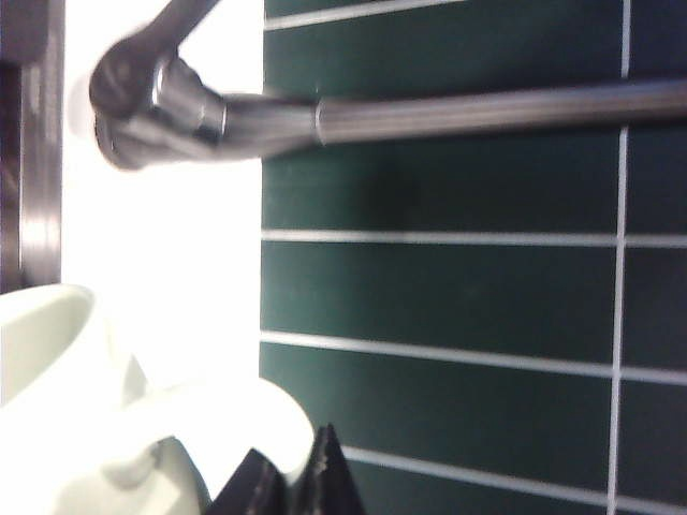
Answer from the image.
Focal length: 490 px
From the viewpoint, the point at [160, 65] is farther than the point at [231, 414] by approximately 129 mm.
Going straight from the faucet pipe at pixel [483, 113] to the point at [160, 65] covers 148 mm.
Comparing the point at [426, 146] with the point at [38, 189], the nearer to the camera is the point at [38, 189].
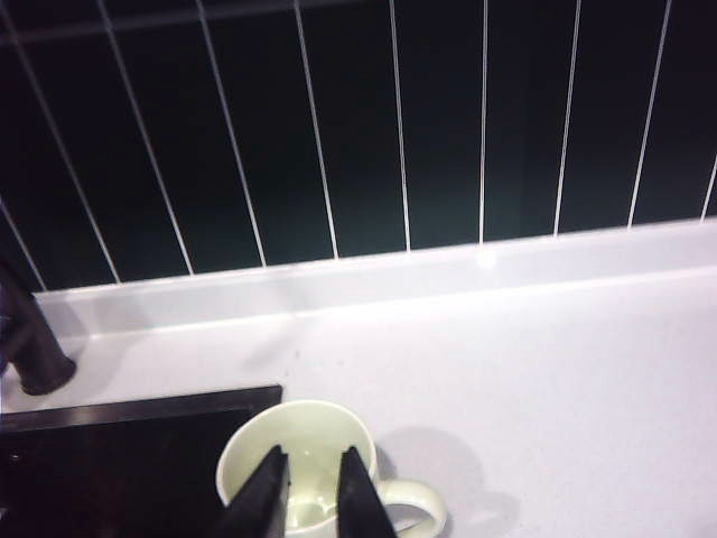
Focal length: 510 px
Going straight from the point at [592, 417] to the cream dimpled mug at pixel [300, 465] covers 233 mm.
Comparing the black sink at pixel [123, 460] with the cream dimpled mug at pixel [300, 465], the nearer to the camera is the cream dimpled mug.
